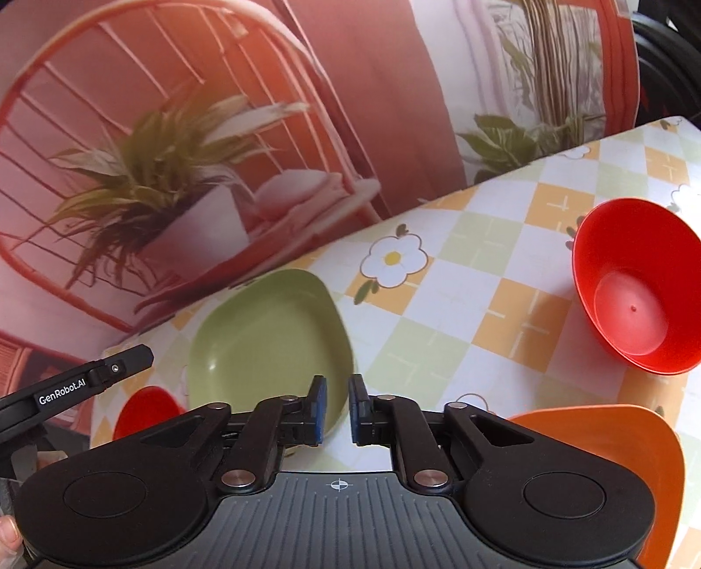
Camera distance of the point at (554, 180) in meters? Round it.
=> 0.24
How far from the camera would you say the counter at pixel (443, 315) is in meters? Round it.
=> 0.23
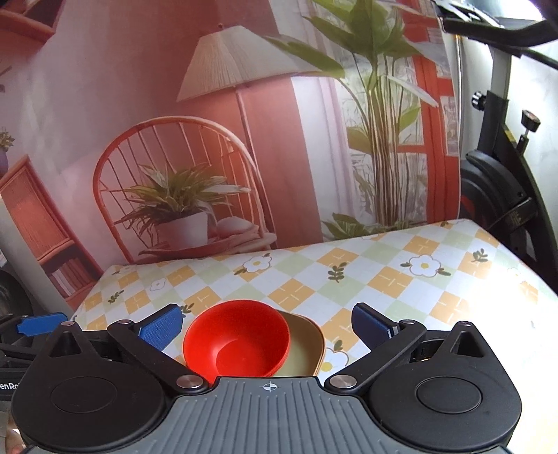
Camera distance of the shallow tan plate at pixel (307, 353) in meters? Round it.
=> 0.30
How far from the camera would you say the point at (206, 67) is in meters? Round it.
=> 0.41
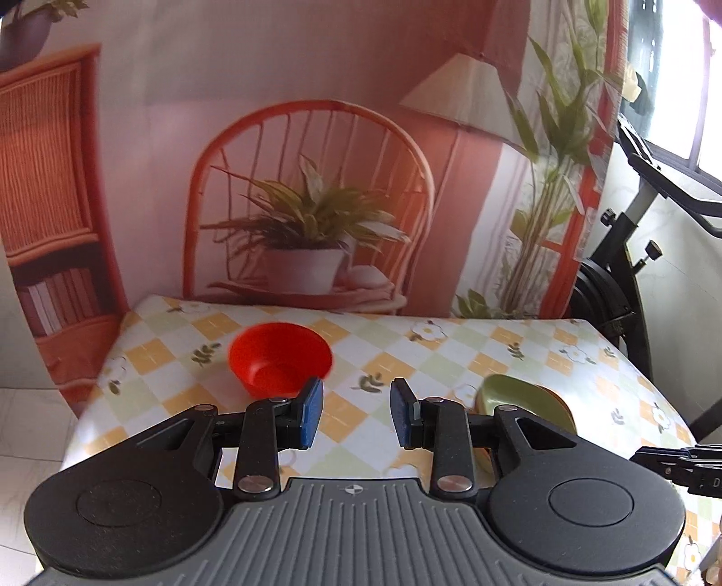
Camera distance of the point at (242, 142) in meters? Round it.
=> 0.41
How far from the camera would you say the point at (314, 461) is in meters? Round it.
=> 0.32
